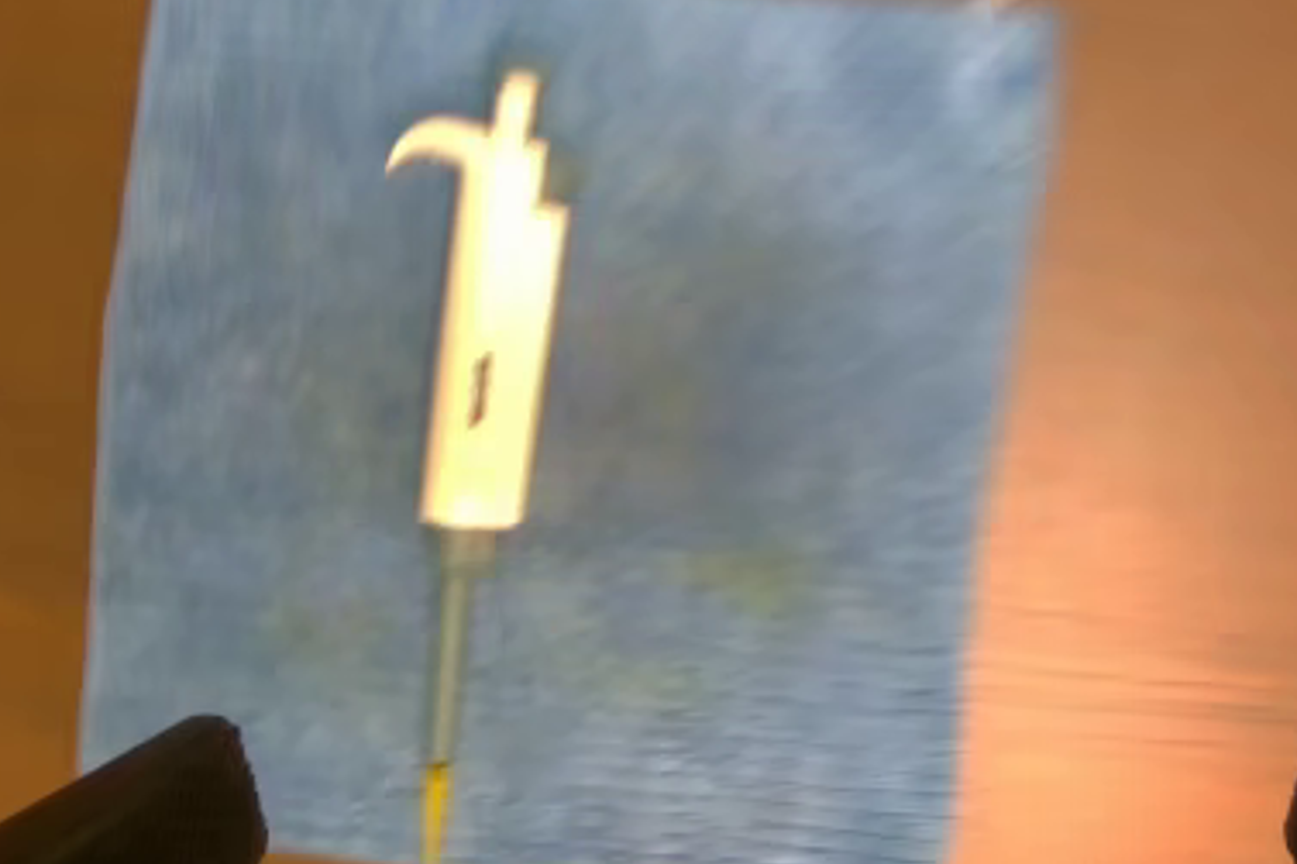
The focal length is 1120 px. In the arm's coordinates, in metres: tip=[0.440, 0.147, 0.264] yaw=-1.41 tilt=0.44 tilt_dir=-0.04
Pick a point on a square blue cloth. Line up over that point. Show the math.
Square blue cloth: at (772, 445)
Going straight down, the gripper lands at: (723, 454)
Gap right in the image: about 0.016 m
Gap up in the image: about 0.004 m
Image right, in the arm's axes = (cos(yaw), sin(yaw)) = (cos(-1.41), sin(-1.41)) = (0.160, -0.987)
Image up, in the arm's axes = (-sin(yaw), cos(yaw)) = (0.987, 0.160)
Move = gap right * image right + gap up * image up = 0.016 * (0.160, -0.987) + 0.004 * (0.987, 0.160) = (0.007, -0.015) m
Target = tip + move = (0.440, 0.147) + (0.007, -0.015) = (0.447, 0.132) m
Length of the move = sqrt(0.007^2 + (-0.015)^2) = 0.017 m
Lined up before the move (within 0.02 m)? 0.017 < 0.02, so yes
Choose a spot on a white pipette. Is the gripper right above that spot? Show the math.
White pipette: at (490, 373)
Going straight down, the gripper lands at: (723, 454)
Gap right in the image: about -0.072 m
Gap up in the image: about 0.027 m
Image right, in the arm's axes = (cos(yaw), sin(yaw)) = (cos(-1.41), sin(-1.41)) = (0.160, -0.987)
Image up, in the arm's axes = (-sin(yaw), cos(yaw)) = (0.987, 0.160)
Move = gap right * image right + gap up * image up = -0.072 * (0.160, -0.987) + 0.027 * (0.987, 0.160) = (0.015, 0.075) m
Target = tip + move = (0.440, 0.147) + (0.015, 0.075) = (0.455, 0.222) m
Length of the move = sqrt(0.015^2 + 0.075^2) = 0.076 m
Lined up (within 0.02 m)? 0.076 >= 0.02, so no
